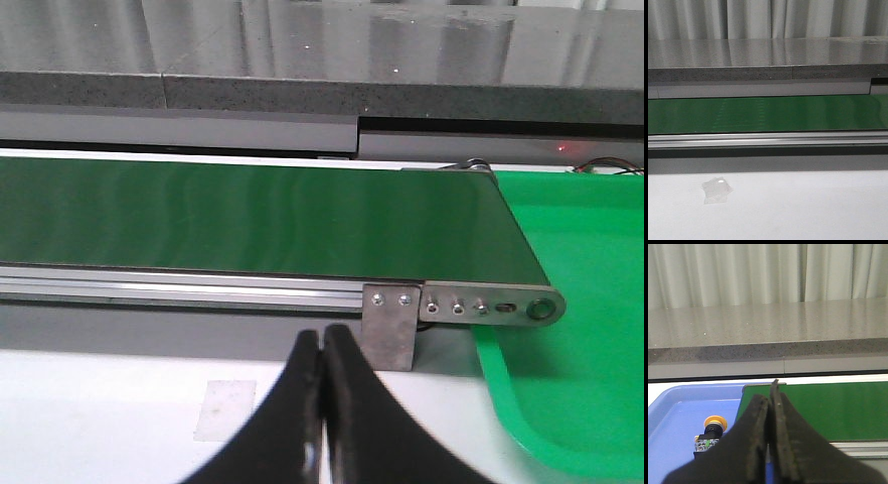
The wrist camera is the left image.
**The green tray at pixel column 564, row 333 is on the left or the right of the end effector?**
right

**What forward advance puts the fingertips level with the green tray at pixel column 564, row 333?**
8.1 in

